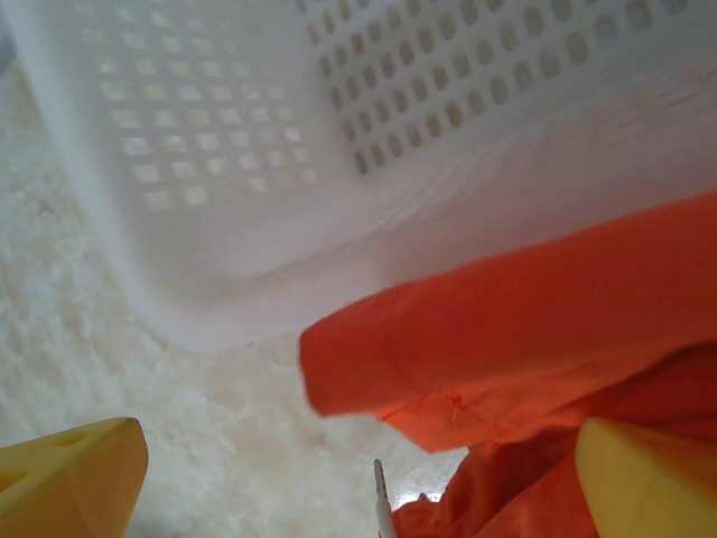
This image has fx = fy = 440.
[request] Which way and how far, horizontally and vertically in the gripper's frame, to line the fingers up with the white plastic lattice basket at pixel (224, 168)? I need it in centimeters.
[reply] left by 5 centimeters, up by 4 centimeters
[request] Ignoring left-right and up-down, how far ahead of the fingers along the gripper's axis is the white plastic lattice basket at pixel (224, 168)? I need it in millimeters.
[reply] about 102 millimeters
